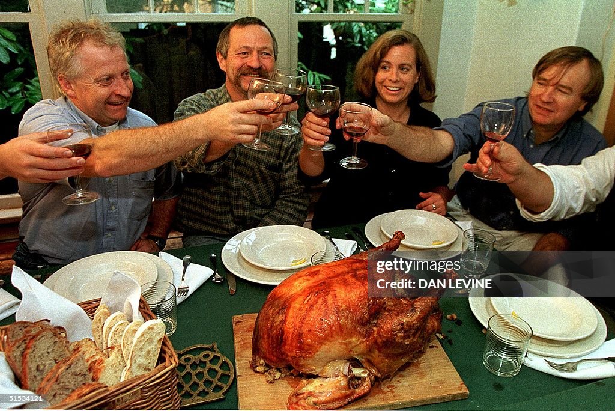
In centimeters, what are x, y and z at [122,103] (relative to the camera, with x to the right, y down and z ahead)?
(-80, -45, 202)

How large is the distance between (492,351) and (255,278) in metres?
0.69

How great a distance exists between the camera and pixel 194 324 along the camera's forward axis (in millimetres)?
1271

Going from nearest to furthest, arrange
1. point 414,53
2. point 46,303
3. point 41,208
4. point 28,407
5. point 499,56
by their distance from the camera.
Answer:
point 28,407 → point 46,303 → point 41,208 → point 414,53 → point 499,56

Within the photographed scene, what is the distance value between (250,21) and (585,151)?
1714 millimetres

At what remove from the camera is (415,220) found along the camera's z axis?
5.93ft

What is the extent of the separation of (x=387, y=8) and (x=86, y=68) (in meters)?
2.03

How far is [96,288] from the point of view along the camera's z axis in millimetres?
1365

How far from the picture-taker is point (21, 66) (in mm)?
2611

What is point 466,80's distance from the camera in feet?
10.7

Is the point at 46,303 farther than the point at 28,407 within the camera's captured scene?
Yes

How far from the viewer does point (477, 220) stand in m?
2.33

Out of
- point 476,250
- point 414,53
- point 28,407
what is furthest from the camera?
point 414,53

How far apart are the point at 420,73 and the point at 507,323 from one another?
5.38 feet

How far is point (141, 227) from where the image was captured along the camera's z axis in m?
2.17

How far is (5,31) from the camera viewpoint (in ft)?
8.07

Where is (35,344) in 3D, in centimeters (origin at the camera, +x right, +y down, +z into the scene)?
(-51, 26, 87)

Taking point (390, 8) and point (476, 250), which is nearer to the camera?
point (476, 250)

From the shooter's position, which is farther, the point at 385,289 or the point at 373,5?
the point at 373,5

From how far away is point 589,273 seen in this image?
2.11 m

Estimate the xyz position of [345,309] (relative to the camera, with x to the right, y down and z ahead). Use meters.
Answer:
(0.08, 0.24, 1.04)

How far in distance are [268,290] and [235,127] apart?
0.60m

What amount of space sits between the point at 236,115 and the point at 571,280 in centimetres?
154
